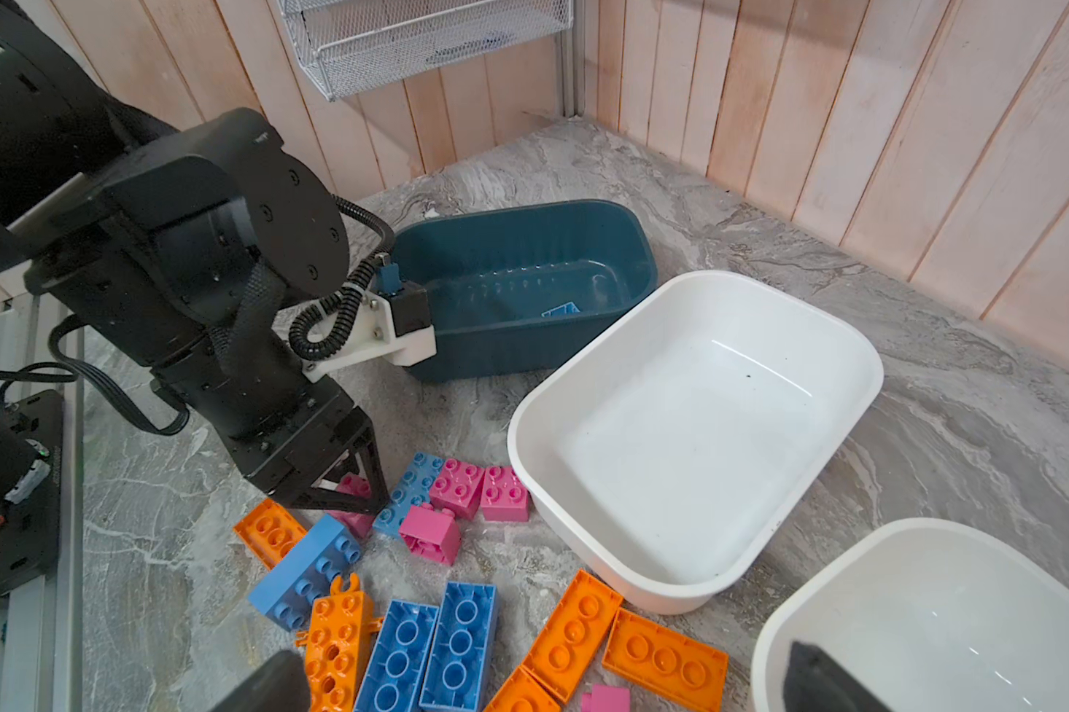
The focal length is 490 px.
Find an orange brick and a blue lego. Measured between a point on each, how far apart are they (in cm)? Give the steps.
Orange brick: at (664, 662), depth ≈ 27.5 cm
Blue lego: at (455, 676), depth ≈ 27.5 cm
Gap in the image plane ≈ 11.8 cm
Depth gap = 27.5 − 27.5 = 0.0 cm
Distance = √(gap in the image plane² + depth gap²) = √(11.8² + 0.0²) = 11.8 cm
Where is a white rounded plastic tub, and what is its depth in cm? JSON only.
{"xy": [679, 433], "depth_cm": 37.7}
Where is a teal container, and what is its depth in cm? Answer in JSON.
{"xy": [528, 275], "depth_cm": 51.4}
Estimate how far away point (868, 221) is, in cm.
51.1
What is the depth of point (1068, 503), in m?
0.322
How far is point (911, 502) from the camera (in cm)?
33.1
